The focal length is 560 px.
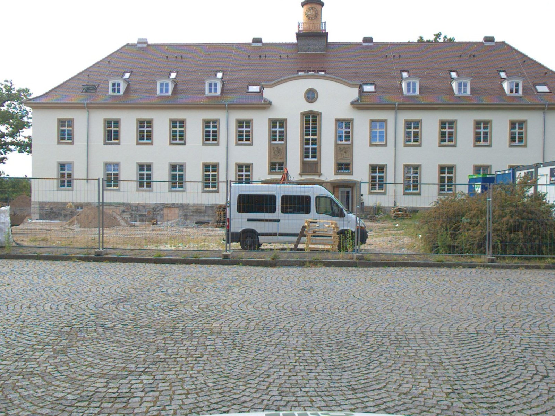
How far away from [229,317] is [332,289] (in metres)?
3.05

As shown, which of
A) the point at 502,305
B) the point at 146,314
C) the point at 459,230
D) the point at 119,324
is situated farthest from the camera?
the point at 459,230

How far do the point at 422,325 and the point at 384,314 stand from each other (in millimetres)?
740

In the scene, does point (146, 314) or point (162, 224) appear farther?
point (162, 224)

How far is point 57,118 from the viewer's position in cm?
5036

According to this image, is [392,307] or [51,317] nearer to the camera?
[51,317]

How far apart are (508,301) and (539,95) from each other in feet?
149

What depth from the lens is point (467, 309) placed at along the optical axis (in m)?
8.10

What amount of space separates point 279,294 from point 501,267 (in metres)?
7.68

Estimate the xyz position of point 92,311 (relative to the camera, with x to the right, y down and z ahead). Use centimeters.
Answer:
(-255, 136, 773)

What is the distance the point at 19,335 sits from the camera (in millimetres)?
6456

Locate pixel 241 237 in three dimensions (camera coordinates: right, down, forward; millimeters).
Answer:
(-1355, 1066, 21085)

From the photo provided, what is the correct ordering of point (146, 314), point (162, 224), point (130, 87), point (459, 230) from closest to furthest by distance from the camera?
point (146, 314) < point (459, 230) < point (162, 224) < point (130, 87)

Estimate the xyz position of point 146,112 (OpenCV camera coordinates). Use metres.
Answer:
(-11.70, -8.14, 49.91)

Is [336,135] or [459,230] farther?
[336,135]

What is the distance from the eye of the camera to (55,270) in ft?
40.1

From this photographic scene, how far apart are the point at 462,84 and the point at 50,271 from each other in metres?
44.3

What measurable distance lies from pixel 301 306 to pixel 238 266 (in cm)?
612

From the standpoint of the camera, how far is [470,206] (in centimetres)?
1725

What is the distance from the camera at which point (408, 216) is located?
133 ft

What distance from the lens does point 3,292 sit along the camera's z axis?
920 cm

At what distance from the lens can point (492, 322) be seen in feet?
23.6

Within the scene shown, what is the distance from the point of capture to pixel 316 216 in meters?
20.6
